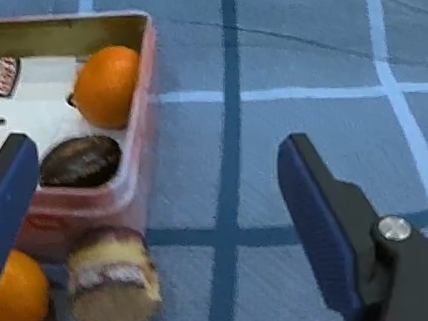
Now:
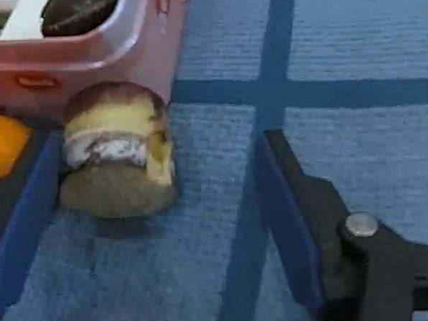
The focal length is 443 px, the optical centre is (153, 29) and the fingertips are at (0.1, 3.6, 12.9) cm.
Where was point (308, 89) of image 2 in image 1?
[254, 233]
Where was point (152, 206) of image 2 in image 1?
[140, 319]
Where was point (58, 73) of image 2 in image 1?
[66, 217]
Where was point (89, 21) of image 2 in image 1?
[87, 179]
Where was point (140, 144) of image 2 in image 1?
[139, 271]
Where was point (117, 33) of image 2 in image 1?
[119, 190]
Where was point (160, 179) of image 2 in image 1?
[153, 297]
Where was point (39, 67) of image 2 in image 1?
[50, 211]
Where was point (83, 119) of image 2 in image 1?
[90, 252]
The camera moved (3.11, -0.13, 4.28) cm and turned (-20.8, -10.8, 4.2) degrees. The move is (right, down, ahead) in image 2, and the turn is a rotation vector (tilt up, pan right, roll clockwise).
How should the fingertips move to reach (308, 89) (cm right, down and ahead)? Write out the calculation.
Match in image 1: (254, 233)
Lens distortion: too large to triangulate
Estimated depth ≈ 14.3 cm
Right of the camera ≈ 5.2 cm
Down from the camera ≈ 2.1 cm
From the fingertips = (right, down, depth) - fingertips = (5.2, 2.1, 14.3) - (0.1, 3.6, 12.9) = (5.1, -1.5, 1.4) cm
Would closing now pinch that exact spot? no
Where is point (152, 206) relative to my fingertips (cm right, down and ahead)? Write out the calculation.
Match in image 1: (140, 319)
Lens distortion: noticeable, but triangulation still works here
With the camera's turn undone = (140, 319) rotated by (20.8, 10.8, -4.2) degrees = (234, 126)
Parallax in x = 234 - 152 = 82 px
Pixels from centre = 234 - 153 = 81 px
Depth = (focal length × move right - pixels from centre × move ahead) / parallax = (443 × 3.11 - 81 × 4.28) / 82 = (1377.73 - 346.68) / 82 = 1031.05 / 82 = 12.6 cm
Right of the camera ≈ 0.0 cm
Down from the camera ≈ 5.3 cm
From the fingertips = (right, down, depth) - fingertips = (0.0, 5.3, 12.6) - (0.1, 3.6, 12.9) = (-0.1, 1.7, -0.3) cm
Would closing now pinch that exact spot? maybe
